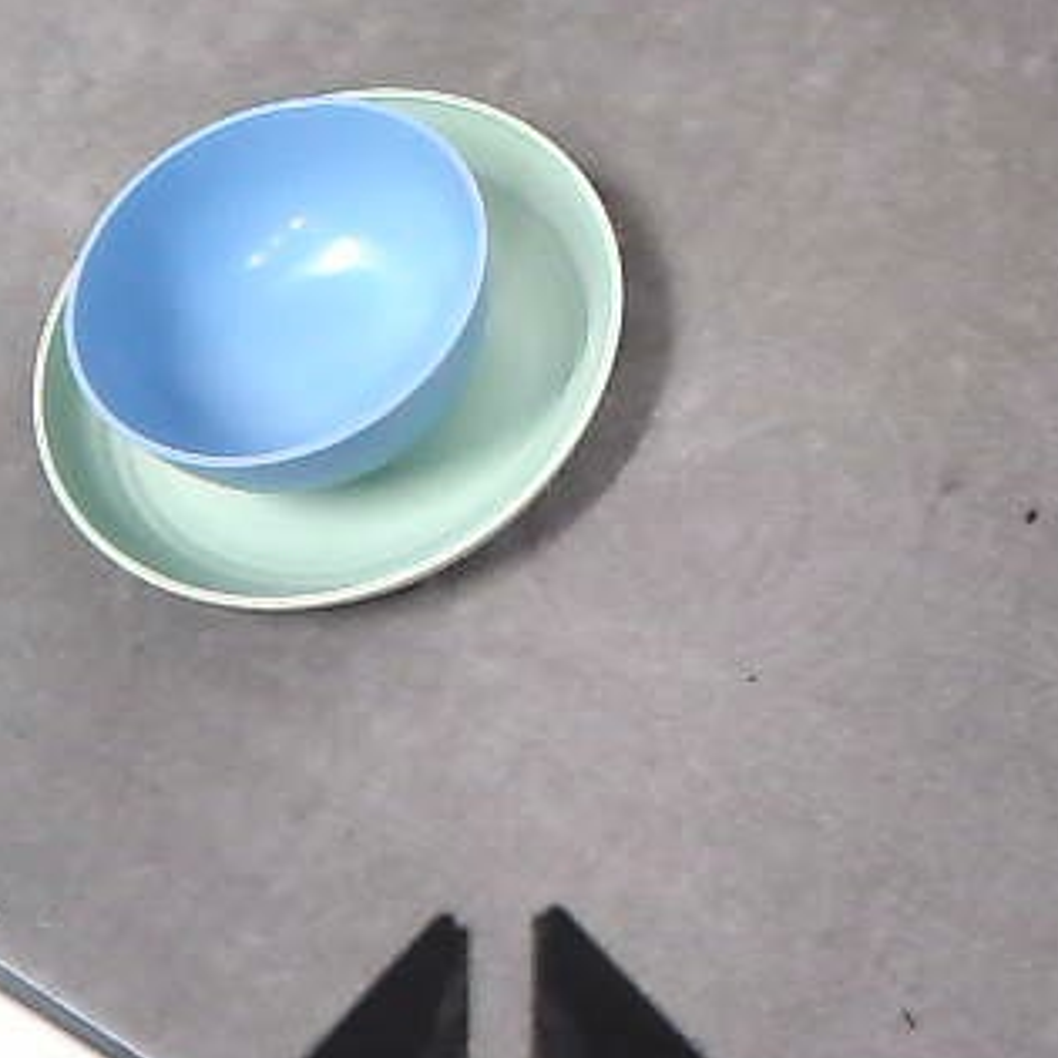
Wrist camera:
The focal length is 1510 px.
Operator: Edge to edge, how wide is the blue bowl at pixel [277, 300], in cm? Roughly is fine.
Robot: 13 centimeters, roughly.
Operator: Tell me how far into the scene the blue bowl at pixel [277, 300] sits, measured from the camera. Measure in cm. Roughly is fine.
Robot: Depth: 51 centimeters.
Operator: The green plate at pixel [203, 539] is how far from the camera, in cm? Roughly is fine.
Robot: Approximately 50 centimeters.
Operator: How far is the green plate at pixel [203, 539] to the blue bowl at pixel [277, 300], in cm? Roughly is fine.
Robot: 9 centimeters
